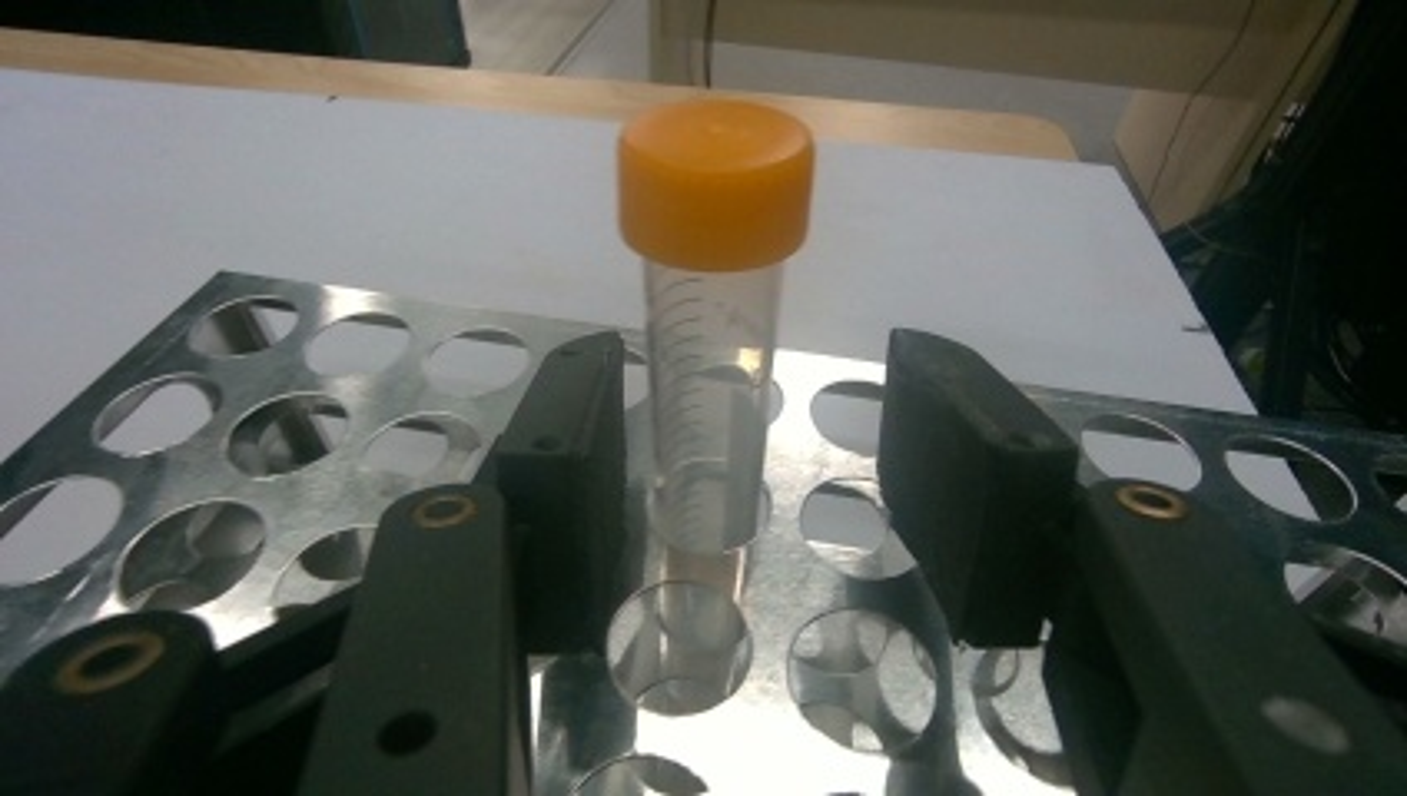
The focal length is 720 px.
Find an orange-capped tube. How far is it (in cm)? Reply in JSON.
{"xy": [715, 154], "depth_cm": 7.0}
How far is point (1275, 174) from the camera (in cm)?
104.4
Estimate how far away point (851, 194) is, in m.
0.321
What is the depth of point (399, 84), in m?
0.434
